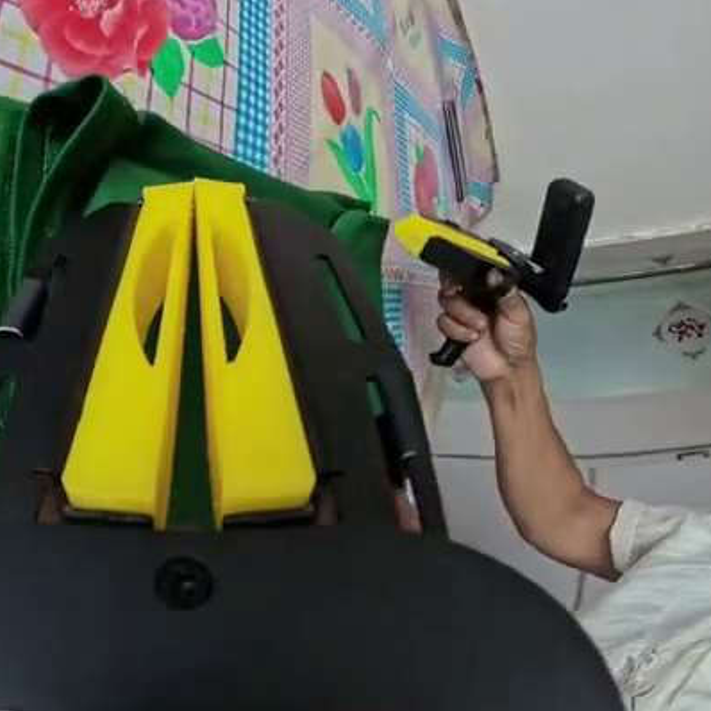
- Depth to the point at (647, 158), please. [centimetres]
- 129.3 centimetres
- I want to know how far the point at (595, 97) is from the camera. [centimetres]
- 119.6 centimetres
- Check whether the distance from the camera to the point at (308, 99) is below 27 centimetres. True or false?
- false
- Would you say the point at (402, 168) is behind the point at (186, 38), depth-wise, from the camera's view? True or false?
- true
